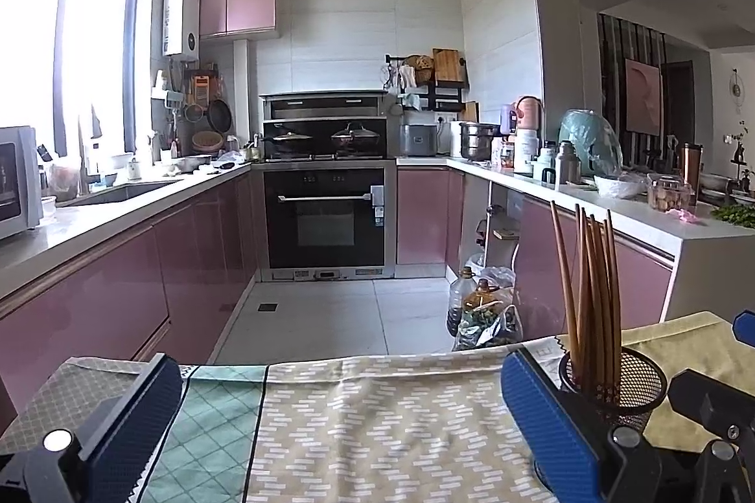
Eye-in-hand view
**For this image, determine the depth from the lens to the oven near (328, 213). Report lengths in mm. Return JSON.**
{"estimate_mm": 2475}

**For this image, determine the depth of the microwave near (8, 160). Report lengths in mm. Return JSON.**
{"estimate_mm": 628}

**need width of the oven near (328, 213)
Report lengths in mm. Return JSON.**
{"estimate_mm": 810}

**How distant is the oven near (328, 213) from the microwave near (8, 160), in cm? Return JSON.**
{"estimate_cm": 195.8}

